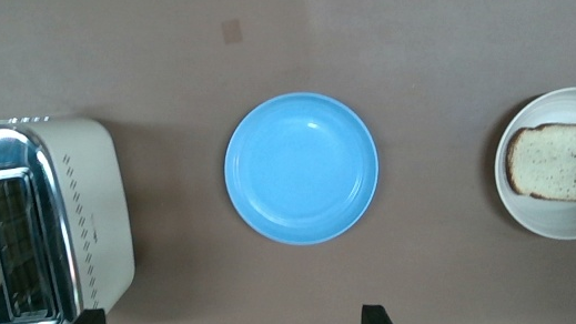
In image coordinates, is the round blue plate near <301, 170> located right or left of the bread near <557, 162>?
left
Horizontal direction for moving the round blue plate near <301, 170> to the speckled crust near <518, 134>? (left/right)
right
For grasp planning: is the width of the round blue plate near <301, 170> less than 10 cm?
nope
